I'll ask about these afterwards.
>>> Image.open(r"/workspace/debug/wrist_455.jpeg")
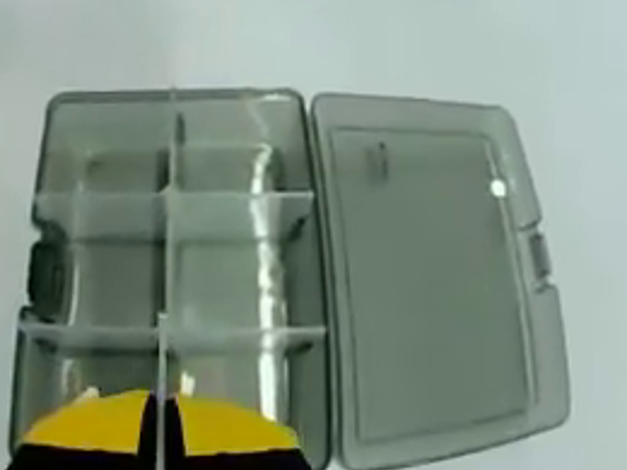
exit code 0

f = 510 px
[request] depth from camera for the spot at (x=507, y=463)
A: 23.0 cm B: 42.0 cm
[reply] A
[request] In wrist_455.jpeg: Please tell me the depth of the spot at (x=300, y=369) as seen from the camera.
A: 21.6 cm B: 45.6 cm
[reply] A
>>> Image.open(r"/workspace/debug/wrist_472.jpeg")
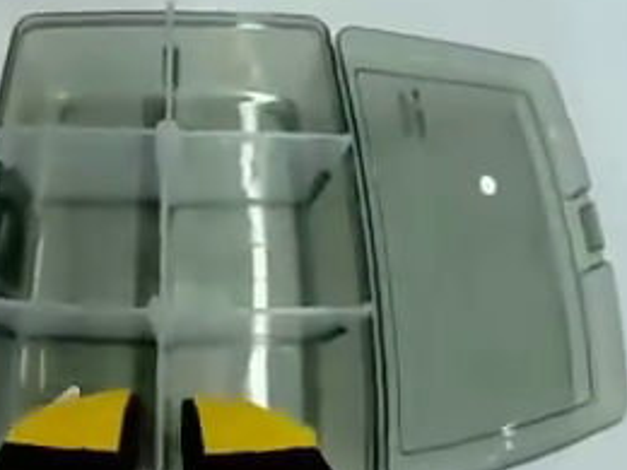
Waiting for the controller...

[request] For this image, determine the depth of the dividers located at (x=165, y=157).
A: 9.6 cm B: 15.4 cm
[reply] B
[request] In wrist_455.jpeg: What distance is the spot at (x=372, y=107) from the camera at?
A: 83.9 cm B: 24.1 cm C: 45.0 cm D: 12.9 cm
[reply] B
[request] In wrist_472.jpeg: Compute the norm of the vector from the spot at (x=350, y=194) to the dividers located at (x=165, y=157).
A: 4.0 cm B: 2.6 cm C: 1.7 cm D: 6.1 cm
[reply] D
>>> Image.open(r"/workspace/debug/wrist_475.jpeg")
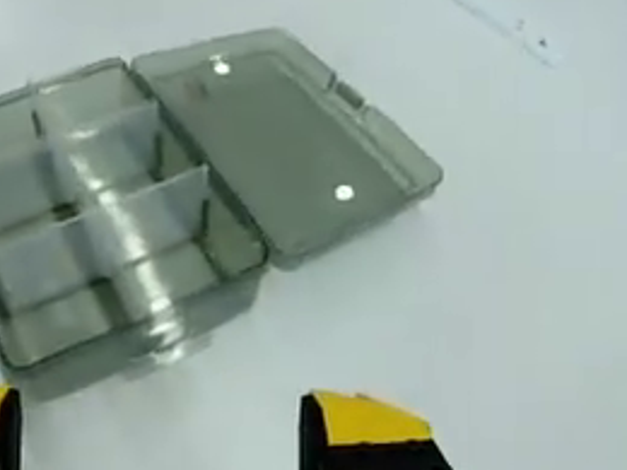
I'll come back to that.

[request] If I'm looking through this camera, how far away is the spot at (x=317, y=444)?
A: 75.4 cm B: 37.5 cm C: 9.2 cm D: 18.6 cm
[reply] C
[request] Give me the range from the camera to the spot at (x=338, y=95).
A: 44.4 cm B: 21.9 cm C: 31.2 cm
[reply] C
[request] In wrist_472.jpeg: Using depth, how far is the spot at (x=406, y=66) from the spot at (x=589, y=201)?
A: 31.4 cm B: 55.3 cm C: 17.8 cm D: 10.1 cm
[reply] D
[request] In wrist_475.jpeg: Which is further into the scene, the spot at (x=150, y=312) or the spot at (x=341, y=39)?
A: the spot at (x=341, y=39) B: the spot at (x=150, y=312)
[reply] A
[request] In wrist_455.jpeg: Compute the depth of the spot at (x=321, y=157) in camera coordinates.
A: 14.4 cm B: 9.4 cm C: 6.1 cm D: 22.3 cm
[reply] D
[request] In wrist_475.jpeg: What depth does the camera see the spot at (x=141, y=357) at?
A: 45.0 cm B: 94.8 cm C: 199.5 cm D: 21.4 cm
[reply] D
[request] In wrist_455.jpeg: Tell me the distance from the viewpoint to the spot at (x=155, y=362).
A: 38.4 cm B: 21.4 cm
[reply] B
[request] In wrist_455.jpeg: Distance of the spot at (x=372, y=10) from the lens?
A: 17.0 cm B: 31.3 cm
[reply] B
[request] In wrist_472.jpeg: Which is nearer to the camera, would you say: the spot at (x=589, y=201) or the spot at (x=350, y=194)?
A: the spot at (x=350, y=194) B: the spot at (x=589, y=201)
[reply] A
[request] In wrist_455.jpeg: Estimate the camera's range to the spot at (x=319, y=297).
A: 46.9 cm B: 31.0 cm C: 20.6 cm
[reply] C
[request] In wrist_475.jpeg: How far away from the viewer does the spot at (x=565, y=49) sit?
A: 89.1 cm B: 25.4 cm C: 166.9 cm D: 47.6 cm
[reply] D
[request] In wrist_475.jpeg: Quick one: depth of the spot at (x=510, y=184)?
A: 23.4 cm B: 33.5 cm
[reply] B
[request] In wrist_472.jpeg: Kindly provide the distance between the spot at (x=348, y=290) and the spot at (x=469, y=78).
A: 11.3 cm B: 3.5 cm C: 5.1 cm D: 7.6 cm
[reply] A
